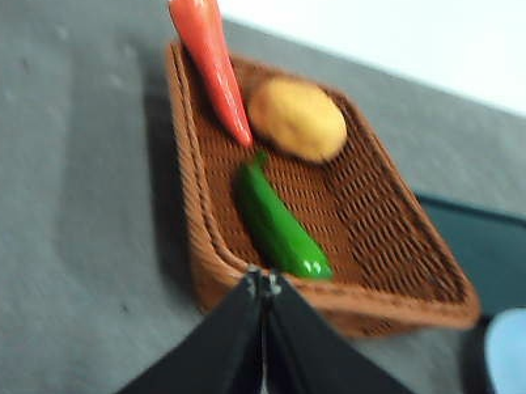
Q: To pass between the red-orange carrot at pixel (207, 58) and the round yellow fruit at pixel (296, 117) without going around either, which side of the red-orange carrot at pixel (207, 58) should the fingers skim past, right or left?
A: Right.
Q: Suppose you stand behind the camera facing the same way. Which shoulder, right or left, is the brown wicker basket at pixel (410, 276) farther from?
A: Left.
Q: For someone behind the camera facing the same way, is the brown wicker basket at pixel (410, 276) on their left-hand side?
A: No.
Q: If the image were spun half a turn in its own plane, would the round yellow fruit at pixel (296, 117) lie to the right or left of the red-orange carrot at pixel (207, 58)?
A: Left.
